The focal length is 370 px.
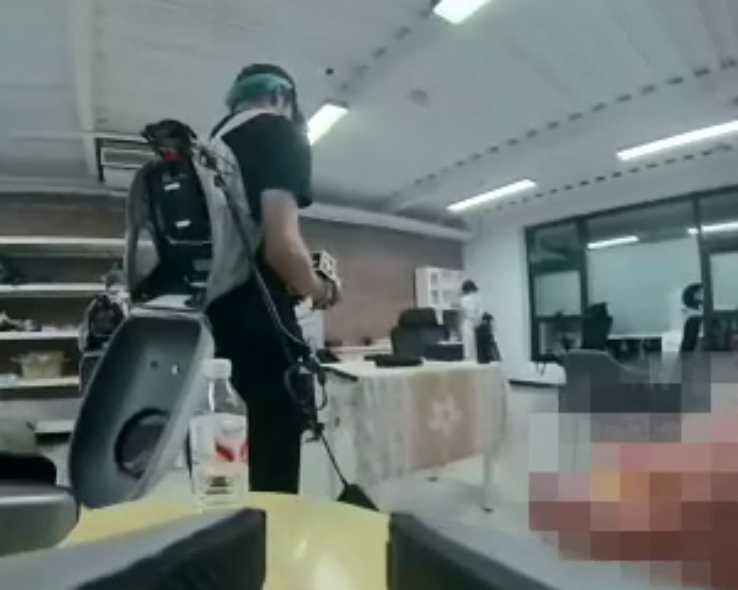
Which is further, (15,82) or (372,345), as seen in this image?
(372,345)

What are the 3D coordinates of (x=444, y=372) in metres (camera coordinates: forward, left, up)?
(1.655, -0.344, -0.347)

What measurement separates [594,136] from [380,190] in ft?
8.70

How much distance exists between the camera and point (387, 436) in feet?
4.87

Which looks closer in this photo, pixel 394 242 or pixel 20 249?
pixel 20 249

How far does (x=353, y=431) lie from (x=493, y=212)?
17.053 feet

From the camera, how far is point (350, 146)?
3.74 metres

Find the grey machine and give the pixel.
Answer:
(136, 404)

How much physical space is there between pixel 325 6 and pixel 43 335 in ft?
11.21

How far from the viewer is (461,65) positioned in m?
2.59

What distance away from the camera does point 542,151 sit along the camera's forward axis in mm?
3633

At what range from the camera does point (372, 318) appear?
202.96 inches

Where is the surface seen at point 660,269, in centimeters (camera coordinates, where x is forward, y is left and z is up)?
(424.7, -376.8, 39.8)

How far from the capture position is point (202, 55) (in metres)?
2.19

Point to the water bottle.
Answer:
[217,443]

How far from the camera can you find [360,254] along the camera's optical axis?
5.19 metres

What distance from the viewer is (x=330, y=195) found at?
497.5 centimetres

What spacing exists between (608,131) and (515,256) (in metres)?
2.63

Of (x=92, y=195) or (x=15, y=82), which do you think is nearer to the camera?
(x=15, y=82)
